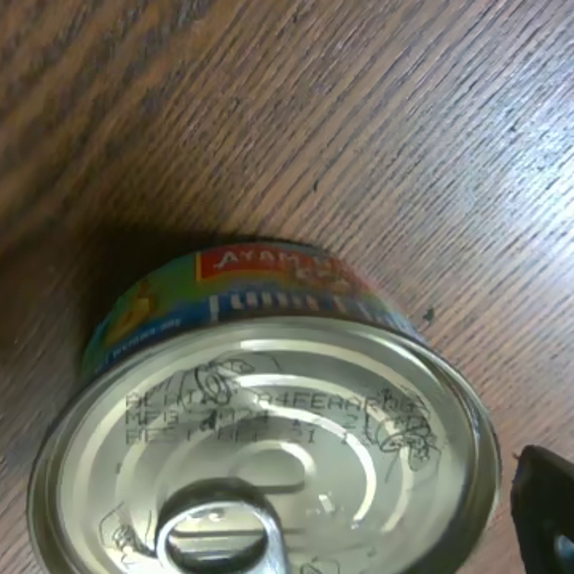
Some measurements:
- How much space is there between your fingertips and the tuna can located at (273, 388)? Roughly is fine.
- Roughly 3 cm.
